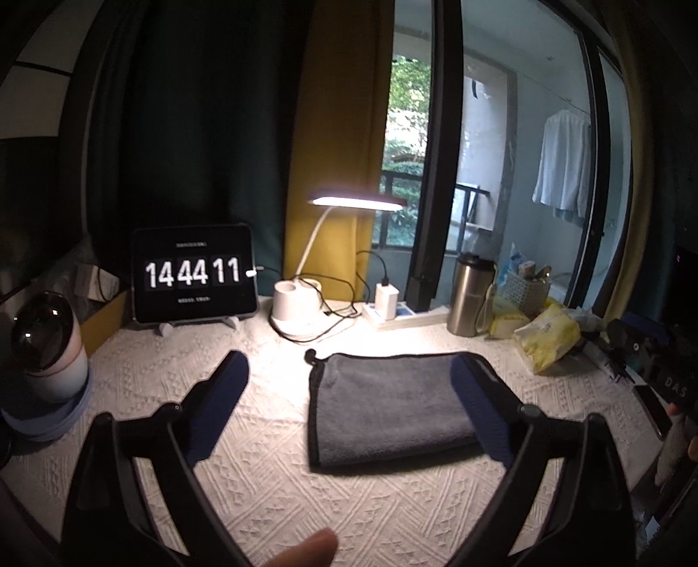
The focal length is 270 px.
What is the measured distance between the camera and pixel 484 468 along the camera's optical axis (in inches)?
8.87

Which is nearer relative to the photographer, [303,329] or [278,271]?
[303,329]

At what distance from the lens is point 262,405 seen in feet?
0.998

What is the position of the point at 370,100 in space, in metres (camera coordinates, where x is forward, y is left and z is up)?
(0.401, -0.042, 0.329)

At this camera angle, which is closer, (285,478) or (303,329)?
(285,478)

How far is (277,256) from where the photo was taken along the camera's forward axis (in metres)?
0.546

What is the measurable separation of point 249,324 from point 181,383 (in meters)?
0.190

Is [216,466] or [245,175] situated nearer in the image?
[216,466]

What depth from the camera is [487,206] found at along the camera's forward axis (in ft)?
7.142

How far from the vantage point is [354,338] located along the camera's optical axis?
1.583ft

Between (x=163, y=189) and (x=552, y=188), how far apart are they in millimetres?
2117

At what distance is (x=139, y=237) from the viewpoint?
0.389 m

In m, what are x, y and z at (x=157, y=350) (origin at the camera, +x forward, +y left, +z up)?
(0.348, 0.311, -0.111)

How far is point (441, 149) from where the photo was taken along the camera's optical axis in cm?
58.7

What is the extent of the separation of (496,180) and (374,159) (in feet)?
6.983

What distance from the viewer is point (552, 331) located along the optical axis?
1.218 feet

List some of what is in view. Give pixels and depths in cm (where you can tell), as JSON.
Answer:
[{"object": "grey towel", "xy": [388, 404], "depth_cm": 32.2}, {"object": "white textured tablecloth", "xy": [271, 480], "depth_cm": 20.7}, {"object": "clock tablet", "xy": [194, 273], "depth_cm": 44.3}, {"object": "steel tumbler", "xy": [471, 297], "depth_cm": 48.0}, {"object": "pink container", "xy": [48, 353]}, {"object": "lit desk lamp", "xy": [306, 305], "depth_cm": 49.6}]

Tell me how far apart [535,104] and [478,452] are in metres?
2.670
